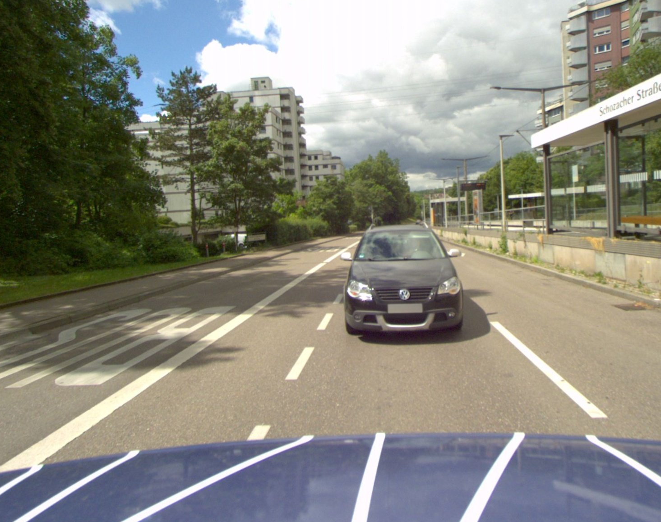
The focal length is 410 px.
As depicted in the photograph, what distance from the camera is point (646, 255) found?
272 inches

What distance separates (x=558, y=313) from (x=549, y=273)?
4563 millimetres

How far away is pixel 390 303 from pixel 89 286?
10.1 meters

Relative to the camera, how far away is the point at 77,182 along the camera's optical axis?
19.6 meters

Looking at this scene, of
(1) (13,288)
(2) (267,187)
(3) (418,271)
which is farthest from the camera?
(2) (267,187)

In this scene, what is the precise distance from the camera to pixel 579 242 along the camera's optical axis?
32.3ft

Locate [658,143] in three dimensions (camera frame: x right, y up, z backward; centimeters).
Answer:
(2612, 927, -2887)

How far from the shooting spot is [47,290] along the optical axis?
1155cm

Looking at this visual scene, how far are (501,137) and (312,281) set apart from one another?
10070 millimetres

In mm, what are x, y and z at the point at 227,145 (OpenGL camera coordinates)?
(-5620, 6534, -23541)

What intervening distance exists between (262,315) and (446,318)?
13.1 feet

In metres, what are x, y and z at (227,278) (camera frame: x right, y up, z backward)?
(-3.26, -0.54, -14.17)

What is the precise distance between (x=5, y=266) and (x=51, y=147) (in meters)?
4.49

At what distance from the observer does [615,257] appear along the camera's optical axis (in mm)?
8015

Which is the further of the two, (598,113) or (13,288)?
(13,288)

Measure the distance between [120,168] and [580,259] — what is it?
837 inches

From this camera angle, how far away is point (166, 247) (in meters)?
20.6

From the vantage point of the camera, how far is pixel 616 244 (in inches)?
314

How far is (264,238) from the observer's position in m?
28.0

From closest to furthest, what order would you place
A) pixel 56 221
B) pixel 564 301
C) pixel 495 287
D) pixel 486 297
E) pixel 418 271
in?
pixel 418 271
pixel 564 301
pixel 486 297
pixel 495 287
pixel 56 221

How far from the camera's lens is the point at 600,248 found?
335 inches

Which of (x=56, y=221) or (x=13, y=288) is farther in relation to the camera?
(x=56, y=221)

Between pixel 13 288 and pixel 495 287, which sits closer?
pixel 495 287
